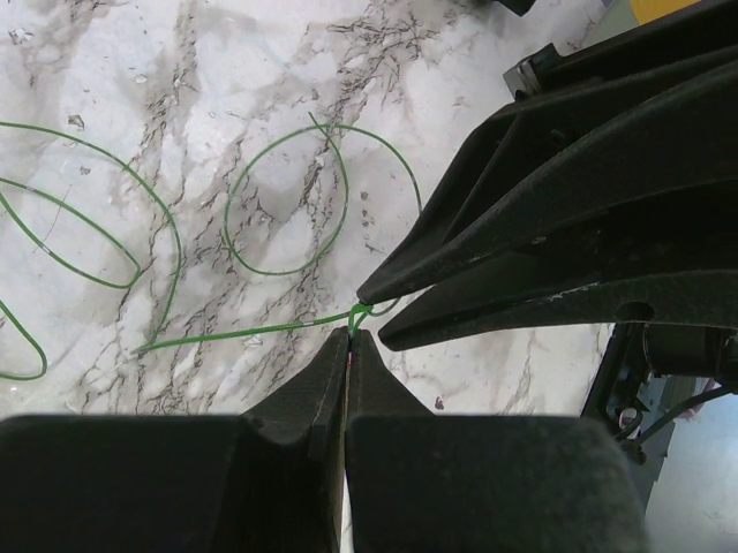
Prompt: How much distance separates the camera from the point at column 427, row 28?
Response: Looks like 349 mm.

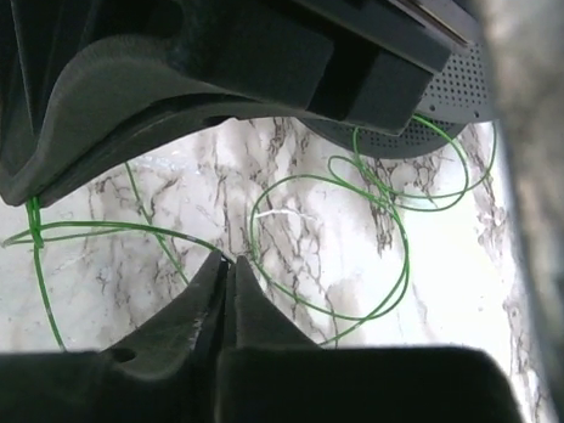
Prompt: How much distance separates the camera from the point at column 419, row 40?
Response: Looks like 74 mm.

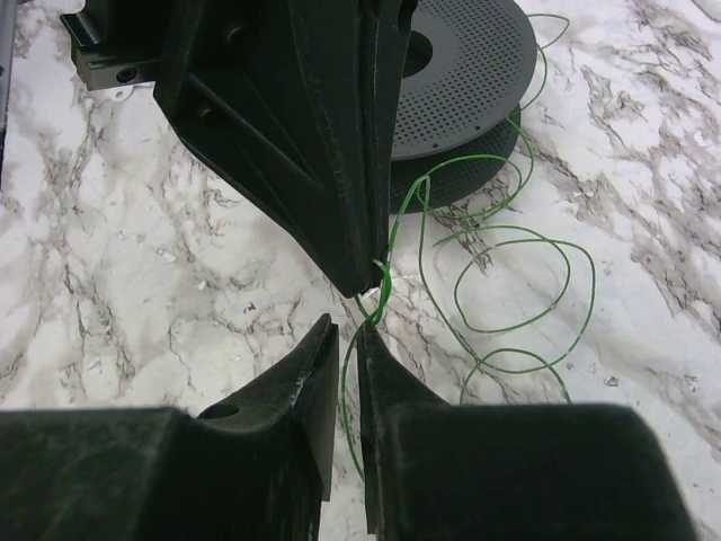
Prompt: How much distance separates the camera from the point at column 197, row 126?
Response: Looks like 135 mm.

